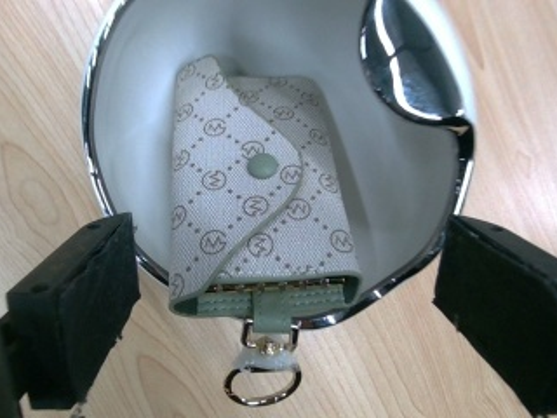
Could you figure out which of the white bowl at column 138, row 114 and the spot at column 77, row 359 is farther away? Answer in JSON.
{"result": "white bowl at column 138, row 114"}
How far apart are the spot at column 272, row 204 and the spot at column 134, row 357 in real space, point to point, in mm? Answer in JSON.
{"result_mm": 129}
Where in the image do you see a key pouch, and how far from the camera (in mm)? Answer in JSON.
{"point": [260, 194], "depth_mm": 126}
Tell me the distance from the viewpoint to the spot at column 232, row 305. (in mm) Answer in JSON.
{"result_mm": 127}
